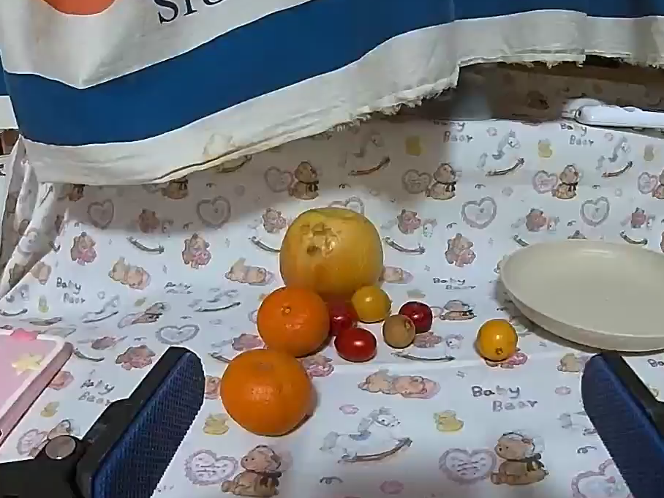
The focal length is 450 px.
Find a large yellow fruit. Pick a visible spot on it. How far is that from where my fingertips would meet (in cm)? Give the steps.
Where the fingertips would meet: at (388, 338), depth ≈ 13.1 cm
Large yellow fruit: at (333, 252), depth ≈ 34.6 cm
Forward = object depth − fingertip depth = 34.6 − 13.1 = 21.5 cm
Right of the fingertips ≈ -4.4 cm
Down from the fingertips ≈ -1.1 cm
Total distance = √(forward² + right² + down²) = √(21.5² + (-4.4)² + (-1.1)²) = 22.0 cm
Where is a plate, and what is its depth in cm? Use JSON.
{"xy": [605, 295], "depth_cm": 36.3}
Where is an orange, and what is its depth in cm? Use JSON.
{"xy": [268, 395], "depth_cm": 20.8}
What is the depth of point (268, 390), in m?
0.209
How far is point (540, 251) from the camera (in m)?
0.421
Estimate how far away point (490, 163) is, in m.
0.426
